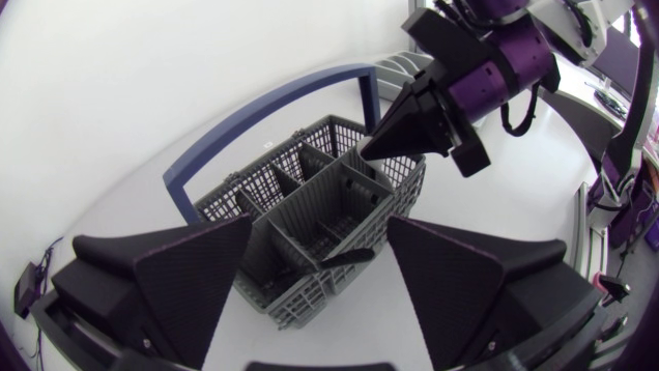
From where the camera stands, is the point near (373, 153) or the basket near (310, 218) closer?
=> point
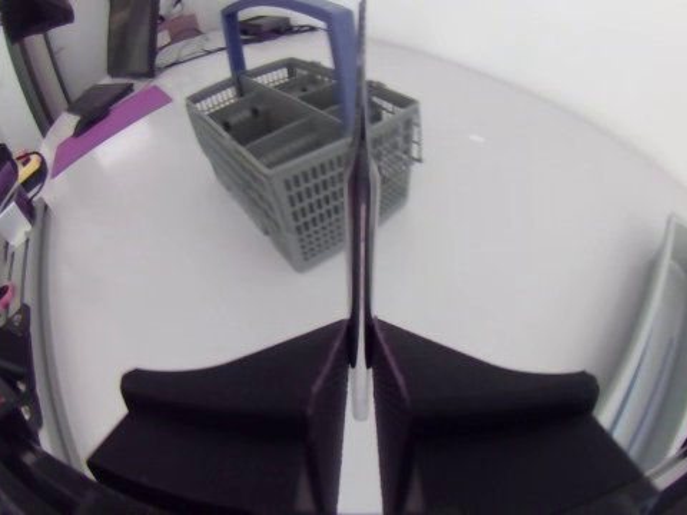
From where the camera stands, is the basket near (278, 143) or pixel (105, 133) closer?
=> basket near (278, 143)
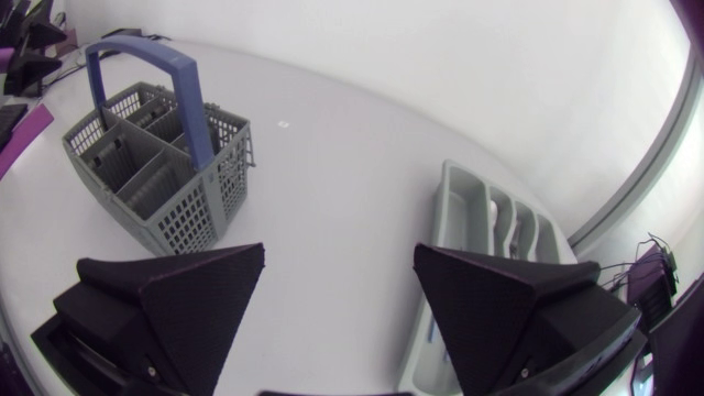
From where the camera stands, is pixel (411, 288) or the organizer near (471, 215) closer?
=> pixel (411, 288)
